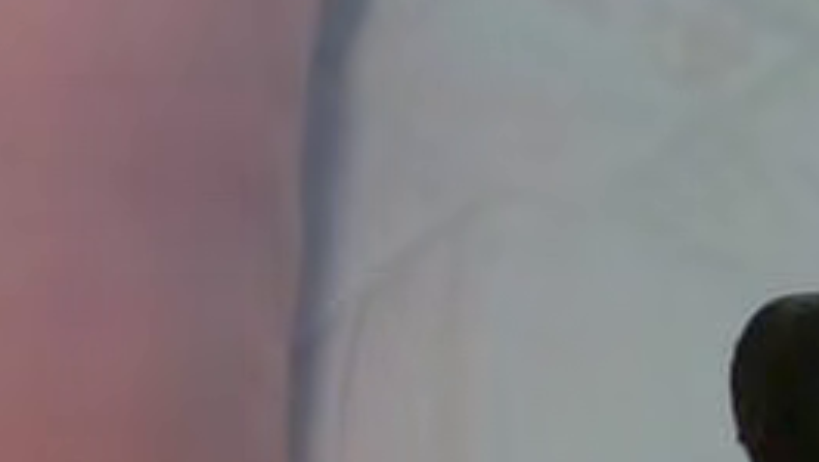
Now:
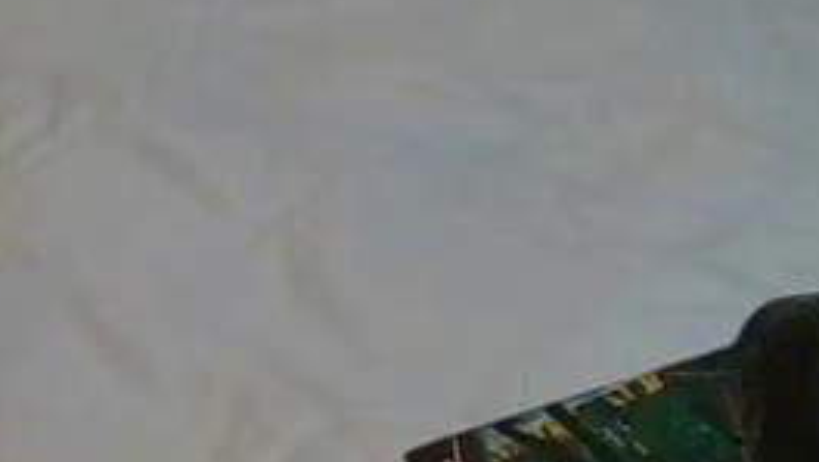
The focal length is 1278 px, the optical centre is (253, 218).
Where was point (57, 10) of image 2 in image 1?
out of view
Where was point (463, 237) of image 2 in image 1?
out of view
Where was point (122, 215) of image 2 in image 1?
out of view
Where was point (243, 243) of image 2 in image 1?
out of view
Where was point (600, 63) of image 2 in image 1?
out of view
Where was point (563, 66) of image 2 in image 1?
out of view
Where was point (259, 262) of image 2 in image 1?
out of view
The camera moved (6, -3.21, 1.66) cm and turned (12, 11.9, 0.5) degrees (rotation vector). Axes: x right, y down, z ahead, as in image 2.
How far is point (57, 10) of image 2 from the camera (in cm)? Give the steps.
In image 1: out of view, so can't triangulate
Depth by eye ≈ 70.6 cm
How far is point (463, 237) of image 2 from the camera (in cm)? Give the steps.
In image 1: out of view, so can't triangulate
Depth by eye ≈ 47.9 cm
